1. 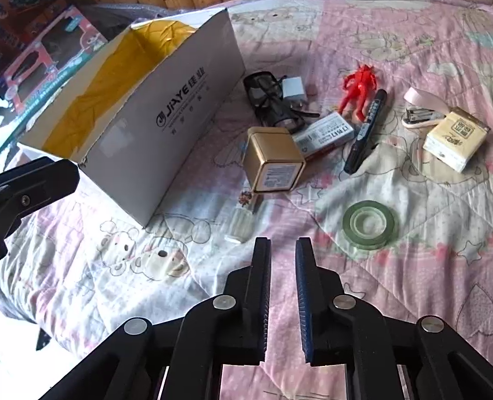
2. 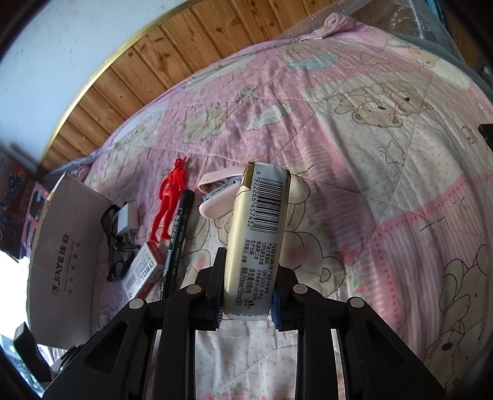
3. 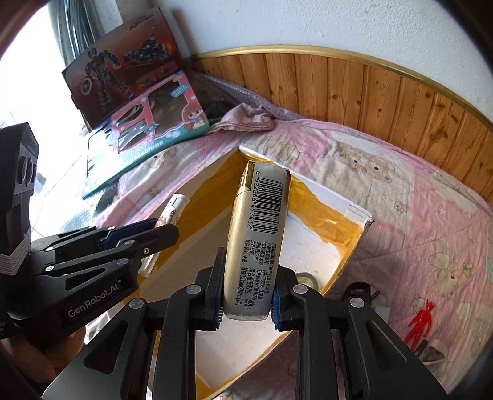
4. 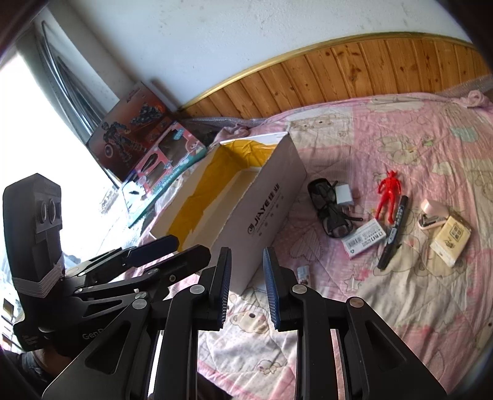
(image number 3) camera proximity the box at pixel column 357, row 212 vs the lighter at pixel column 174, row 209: lighter
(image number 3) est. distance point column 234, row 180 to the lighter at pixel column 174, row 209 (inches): 7.0
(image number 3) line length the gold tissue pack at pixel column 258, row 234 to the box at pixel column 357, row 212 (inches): 6.5
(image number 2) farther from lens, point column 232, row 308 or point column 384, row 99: point column 384, row 99
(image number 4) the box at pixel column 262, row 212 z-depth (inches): 12.7
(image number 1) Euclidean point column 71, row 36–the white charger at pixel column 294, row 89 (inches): 27.9
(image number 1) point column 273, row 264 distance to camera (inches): 10.3
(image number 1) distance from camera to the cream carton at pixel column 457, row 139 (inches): 9.5
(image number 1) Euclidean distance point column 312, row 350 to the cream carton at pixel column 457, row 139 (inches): 11.3
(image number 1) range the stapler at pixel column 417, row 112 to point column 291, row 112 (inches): 6.2
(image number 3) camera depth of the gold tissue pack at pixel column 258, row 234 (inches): 3.2
